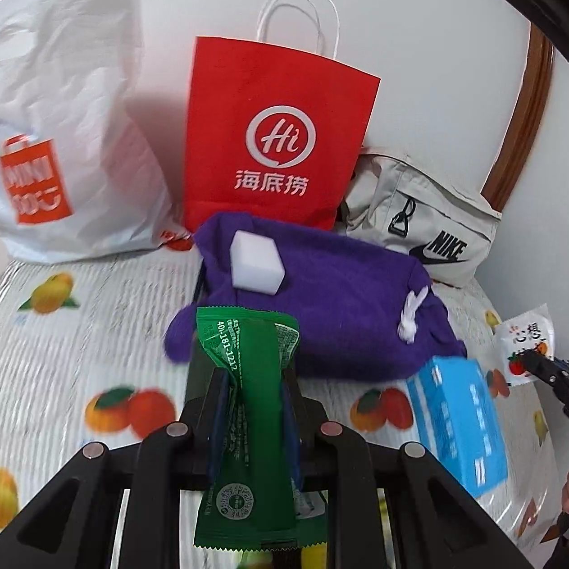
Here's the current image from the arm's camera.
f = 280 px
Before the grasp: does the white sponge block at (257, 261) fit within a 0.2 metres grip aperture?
Yes
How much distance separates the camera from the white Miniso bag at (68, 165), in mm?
~188 millimetres
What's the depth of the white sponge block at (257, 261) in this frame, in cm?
~29.5 centimetres
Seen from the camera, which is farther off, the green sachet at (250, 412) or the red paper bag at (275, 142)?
The red paper bag
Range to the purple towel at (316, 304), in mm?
~325 millimetres
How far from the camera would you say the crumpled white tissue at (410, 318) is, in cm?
~30.5 centimetres
